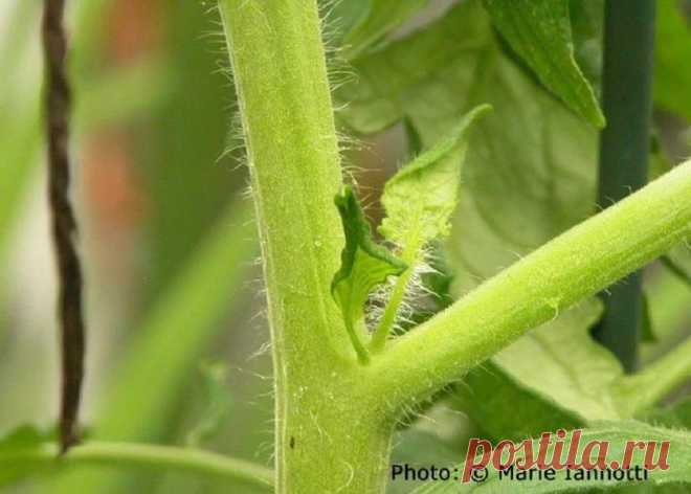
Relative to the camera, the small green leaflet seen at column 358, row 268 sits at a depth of 0.223 m.
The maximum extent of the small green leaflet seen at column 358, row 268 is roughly 0.022 m.
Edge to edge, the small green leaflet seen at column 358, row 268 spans 0.009 m.
